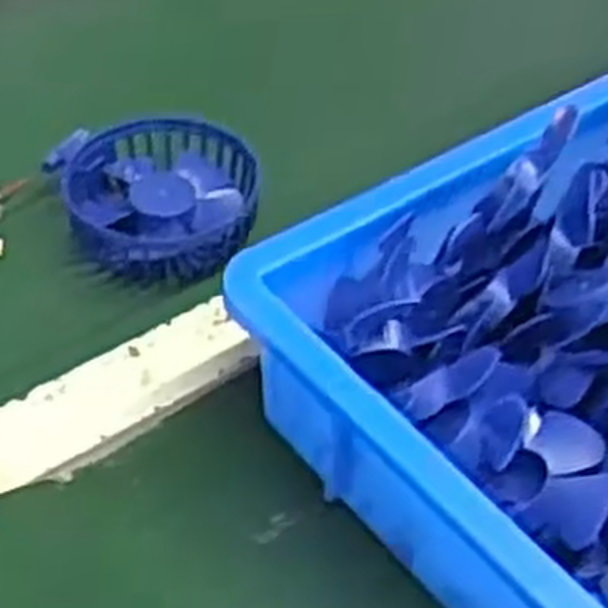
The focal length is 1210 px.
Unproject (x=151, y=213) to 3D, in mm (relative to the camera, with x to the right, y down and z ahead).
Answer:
(-70, -41, 550)

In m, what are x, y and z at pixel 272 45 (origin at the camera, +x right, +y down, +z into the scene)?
(-0.017, -0.137, 0.660)

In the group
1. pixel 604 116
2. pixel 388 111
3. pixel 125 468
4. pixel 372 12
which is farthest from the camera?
pixel 372 12

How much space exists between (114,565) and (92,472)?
4.5cm

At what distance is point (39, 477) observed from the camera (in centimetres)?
45.7

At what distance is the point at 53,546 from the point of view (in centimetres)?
43.9

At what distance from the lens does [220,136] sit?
57.2 cm

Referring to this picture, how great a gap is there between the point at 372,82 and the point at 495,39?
78mm

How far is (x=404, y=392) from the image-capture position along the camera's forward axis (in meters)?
0.457

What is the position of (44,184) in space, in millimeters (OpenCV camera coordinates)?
(-121, -56, 560)

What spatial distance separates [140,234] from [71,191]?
0.040 m

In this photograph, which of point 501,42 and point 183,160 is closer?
point 183,160

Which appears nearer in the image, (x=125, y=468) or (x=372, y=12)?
(x=125, y=468)

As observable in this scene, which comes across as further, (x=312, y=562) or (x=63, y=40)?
(x=63, y=40)

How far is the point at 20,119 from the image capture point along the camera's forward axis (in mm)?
625

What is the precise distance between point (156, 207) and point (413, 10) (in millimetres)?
219

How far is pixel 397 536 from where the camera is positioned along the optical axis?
435mm

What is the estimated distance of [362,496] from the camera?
442 millimetres

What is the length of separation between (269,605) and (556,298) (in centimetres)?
15.8

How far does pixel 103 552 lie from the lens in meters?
0.442

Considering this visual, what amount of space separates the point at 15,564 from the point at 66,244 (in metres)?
0.172

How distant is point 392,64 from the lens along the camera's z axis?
643 mm

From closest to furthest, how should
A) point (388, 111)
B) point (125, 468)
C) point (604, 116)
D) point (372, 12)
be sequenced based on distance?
1. point (125, 468)
2. point (604, 116)
3. point (388, 111)
4. point (372, 12)
